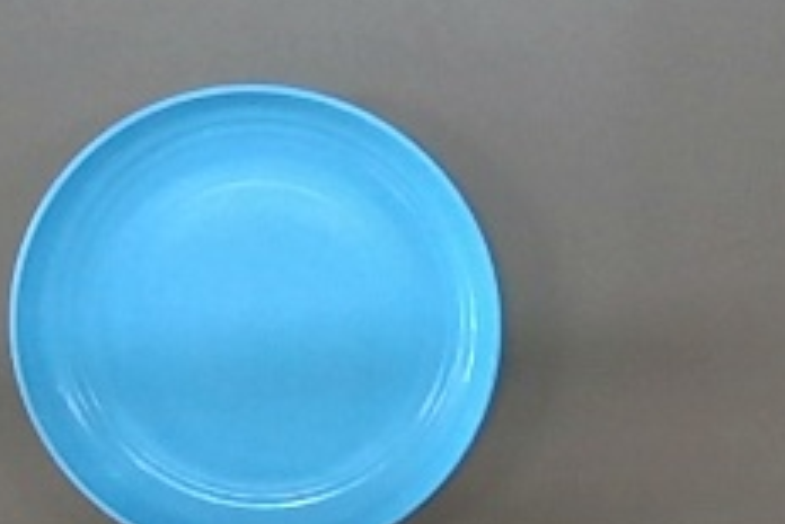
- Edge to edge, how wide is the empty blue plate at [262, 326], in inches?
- 7.7 in
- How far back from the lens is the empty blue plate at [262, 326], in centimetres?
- 54.7 cm
